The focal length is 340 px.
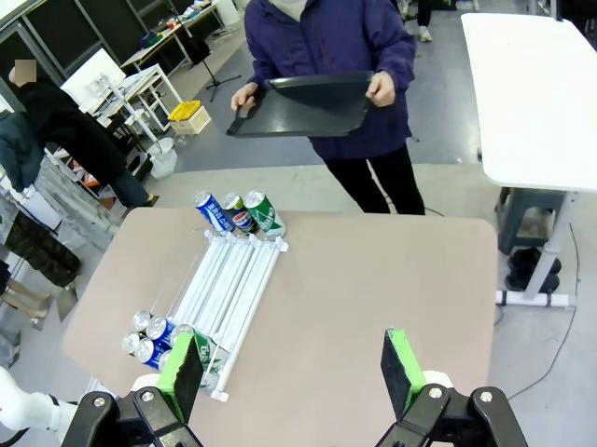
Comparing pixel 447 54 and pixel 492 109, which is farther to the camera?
pixel 447 54

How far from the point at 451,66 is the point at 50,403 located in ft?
10.901

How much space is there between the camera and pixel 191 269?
86.6cm

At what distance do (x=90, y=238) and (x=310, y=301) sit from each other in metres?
2.243

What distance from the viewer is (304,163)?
236.9 centimetres

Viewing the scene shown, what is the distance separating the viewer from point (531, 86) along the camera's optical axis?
0.829m

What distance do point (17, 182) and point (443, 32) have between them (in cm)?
398.0

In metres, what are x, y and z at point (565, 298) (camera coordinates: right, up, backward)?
(1.220, -0.299, -1.193)

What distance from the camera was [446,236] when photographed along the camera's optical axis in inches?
26.00

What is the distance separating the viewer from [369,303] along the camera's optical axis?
0.640 metres

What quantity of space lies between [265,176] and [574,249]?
6.686 feet

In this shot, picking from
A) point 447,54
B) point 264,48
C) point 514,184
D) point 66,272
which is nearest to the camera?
point 514,184

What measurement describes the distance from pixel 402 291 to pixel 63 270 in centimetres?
281.8

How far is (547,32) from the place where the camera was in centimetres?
97.5

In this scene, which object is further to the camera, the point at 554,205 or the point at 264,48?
the point at 554,205

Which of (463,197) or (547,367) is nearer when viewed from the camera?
(547,367)

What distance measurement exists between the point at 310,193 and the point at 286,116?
140.3 cm

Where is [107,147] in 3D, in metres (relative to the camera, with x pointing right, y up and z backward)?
(-1.429, 0.640, -2.202)

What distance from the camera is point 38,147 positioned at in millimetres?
1679

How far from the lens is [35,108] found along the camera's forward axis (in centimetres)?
157.3

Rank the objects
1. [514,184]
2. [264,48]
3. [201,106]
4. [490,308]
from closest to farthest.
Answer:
[490,308] → [514,184] → [264,48] → [201,106]

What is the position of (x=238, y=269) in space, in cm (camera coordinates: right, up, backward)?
(-14.5, -8.7, -79.9)

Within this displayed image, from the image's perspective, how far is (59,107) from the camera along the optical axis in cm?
173.7
